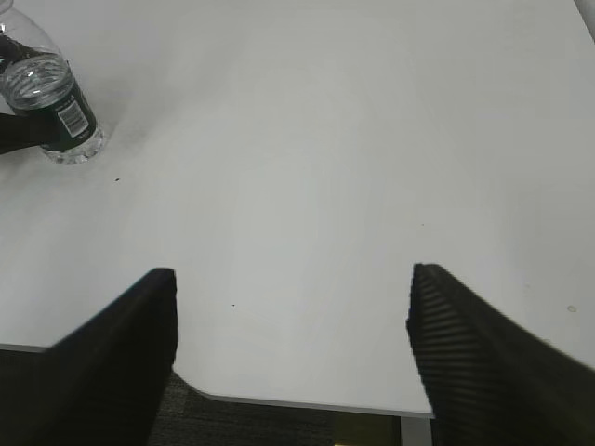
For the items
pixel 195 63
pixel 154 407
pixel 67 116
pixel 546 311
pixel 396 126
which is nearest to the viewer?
pixel 154 407

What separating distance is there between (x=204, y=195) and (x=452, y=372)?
36.1 cm

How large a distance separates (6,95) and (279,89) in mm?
261

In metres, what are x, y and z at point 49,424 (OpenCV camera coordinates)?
(-0.033, 0.029, 0.061)

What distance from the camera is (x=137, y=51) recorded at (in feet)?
1.835

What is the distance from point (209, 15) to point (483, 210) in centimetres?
42.4

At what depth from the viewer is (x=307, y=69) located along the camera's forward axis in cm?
53.5

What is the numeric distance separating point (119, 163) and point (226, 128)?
112 millimetres

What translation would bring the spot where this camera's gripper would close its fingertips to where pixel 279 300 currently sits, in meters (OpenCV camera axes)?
(-0.015, 0.051, 0.247)

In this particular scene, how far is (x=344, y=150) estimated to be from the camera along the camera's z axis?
18.17 inches

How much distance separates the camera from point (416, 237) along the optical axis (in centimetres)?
40.0

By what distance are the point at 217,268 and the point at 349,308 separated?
0.378 feet

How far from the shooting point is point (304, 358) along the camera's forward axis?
34.1 cm

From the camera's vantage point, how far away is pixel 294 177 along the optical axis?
442 millimetres

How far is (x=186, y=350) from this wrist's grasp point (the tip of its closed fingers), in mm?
254

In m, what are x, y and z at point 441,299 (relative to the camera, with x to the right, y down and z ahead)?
(0.030, 0.020, 0.098)

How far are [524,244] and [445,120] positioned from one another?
0.157 m

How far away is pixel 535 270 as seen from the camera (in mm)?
380

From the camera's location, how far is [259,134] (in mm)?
476

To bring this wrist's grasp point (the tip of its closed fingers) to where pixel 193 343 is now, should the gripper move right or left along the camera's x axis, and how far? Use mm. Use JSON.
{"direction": "left", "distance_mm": 79}

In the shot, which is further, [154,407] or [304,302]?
[304,302]

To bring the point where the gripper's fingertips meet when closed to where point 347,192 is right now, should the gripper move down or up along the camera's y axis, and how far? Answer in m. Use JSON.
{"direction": "up", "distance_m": 0.038}

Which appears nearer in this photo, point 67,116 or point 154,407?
point 154,407

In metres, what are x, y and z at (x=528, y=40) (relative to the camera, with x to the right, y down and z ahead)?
(0.277, -0.201, 0.556)

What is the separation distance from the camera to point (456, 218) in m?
0.411

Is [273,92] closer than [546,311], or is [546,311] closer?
[546,311]

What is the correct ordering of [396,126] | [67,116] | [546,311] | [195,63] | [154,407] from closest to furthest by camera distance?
[154,407] < [546,311] < [67,116] < [396,126] < [195,63]
